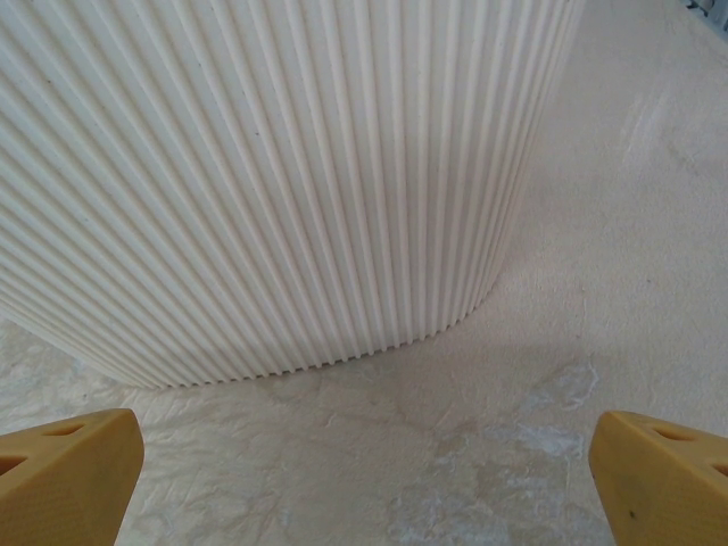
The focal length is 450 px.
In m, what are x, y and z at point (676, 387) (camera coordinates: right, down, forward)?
(0.111, 0.041, 0.156)

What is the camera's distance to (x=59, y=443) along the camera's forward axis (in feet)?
0.25

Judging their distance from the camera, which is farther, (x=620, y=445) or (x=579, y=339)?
(x=579, y=339)

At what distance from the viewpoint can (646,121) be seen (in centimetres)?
24.3

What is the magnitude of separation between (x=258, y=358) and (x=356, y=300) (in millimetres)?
47

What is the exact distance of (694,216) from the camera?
20.0 centimetres

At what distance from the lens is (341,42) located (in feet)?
0.26

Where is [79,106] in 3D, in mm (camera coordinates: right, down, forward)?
(-50, -29, 78)

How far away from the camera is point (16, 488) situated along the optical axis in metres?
0.06

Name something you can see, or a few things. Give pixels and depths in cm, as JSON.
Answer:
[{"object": "desk", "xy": [636, 228], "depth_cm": 20.0}]

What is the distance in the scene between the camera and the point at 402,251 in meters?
0.13

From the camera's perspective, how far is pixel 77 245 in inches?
4.22

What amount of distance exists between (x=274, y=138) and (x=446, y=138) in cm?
3.9

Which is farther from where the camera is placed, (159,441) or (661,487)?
(159,441)

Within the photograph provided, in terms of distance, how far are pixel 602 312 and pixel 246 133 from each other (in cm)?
15.4

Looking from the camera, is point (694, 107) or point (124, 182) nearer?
point (124, 182)

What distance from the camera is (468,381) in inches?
6.56

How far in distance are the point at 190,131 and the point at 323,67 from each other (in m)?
0.03
